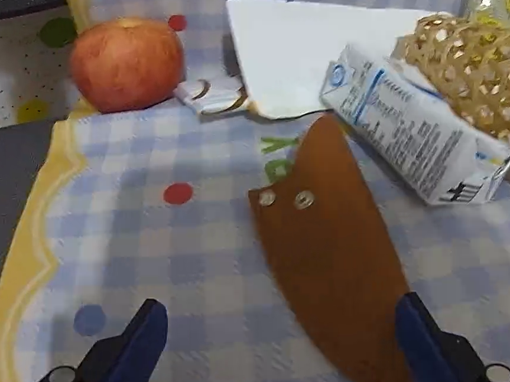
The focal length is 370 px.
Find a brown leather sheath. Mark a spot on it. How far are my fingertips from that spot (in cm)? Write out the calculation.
Where the fingertips would meet: pixel (279, 305), depth ≈ 13.1 cm
Brown leather sheath: pixel (329, 262), depth ≈ 14.8 cm
Ahead = object depth - fingertip depth = 14.8 - 13.1 = 1.7 cm
Right of the fingertips ≈ 2.0 cm
Down from the fingertips ≈ -1.4 cm
Straight-line distance = √(ahead² + right² + down²) = √(1.7² + 2.0² + (-1.4)²) = 3.0 cm
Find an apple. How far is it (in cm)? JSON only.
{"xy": [128, 64], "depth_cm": 20.3}
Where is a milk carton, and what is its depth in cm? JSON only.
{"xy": [418, 144], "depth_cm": 15.5}
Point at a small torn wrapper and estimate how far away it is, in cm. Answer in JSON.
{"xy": [211, 97], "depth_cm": 21.3}
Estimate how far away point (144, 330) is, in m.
0.09
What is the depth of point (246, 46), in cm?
20.9
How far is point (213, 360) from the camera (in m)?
0.12
